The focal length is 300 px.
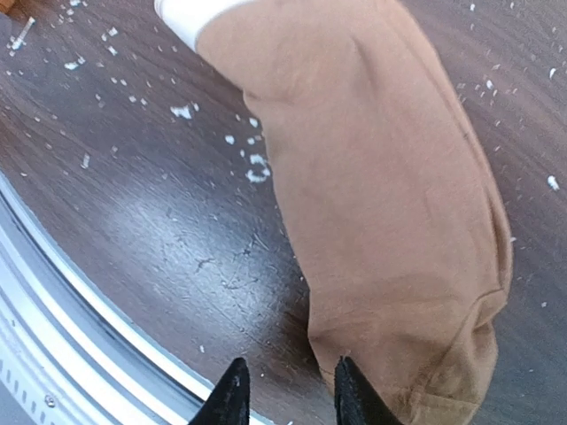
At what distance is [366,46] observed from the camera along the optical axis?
0.120m

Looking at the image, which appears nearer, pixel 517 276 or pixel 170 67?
pixel 517 276

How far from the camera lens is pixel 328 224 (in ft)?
0.392

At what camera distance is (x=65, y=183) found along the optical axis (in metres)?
0.143

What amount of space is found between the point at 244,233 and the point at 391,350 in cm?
8.0

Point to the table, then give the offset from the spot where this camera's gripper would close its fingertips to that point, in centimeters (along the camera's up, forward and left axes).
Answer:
[133,229], offset (4.5, 4.4, 7.8)

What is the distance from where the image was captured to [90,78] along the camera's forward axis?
0.473ft

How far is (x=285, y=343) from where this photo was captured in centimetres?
12.6

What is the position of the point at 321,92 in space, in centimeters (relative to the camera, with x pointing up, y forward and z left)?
(5.0, 12.1, -1.4)

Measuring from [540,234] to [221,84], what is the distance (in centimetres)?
17.8

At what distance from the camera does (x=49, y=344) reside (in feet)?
0.460

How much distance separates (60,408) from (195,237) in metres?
0.170

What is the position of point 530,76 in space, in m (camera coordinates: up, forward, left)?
(0.075, 0.118, -0.136)

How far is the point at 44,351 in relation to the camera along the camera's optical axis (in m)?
0.140

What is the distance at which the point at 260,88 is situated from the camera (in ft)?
0.412

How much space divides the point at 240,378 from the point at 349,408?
0.032m

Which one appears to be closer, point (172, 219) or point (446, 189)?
point (446, 189)

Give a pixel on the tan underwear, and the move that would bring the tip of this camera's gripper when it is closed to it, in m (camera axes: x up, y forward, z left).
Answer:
[380, 204], offset (0.057, 0.022, -0.035)
